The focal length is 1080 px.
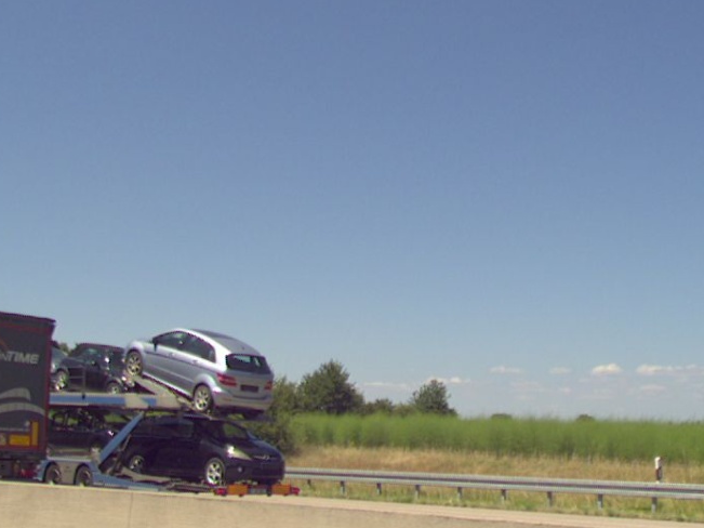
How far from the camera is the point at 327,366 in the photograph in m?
23.7

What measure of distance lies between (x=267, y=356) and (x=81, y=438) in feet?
13.9

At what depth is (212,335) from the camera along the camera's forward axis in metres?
24.4

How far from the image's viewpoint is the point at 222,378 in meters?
23.7

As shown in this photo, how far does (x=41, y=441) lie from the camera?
21.7 metres

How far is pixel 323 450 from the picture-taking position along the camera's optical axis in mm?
23035

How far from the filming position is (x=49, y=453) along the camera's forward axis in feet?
71.5

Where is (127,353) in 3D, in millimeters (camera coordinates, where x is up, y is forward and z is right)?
(-1881, 22967, -4803)

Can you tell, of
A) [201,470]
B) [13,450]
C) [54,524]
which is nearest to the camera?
[54,524]

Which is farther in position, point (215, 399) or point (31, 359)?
point (215, 399)

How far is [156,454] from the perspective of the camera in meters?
24.5

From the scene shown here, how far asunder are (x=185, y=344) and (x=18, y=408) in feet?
14.9

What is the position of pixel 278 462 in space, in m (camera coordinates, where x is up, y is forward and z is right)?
(-4.12, 22.63, -1.57)

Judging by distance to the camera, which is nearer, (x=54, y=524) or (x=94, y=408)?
(x=54, y=524)

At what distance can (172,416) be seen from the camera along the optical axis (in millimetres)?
24525

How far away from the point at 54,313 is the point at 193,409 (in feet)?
12.2

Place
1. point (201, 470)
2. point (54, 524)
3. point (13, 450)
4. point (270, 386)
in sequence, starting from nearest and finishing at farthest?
point (54, 524)
point (13, 450)
point (270, 386)
point (201, 470)

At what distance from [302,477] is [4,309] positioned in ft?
22.3

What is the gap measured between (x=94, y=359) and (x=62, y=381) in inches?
34.9

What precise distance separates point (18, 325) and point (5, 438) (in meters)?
2.20

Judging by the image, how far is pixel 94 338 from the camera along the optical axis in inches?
900

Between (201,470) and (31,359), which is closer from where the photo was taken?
(31,359)

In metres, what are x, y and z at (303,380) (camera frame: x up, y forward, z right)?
(-2.43, 22.84, -1.04)
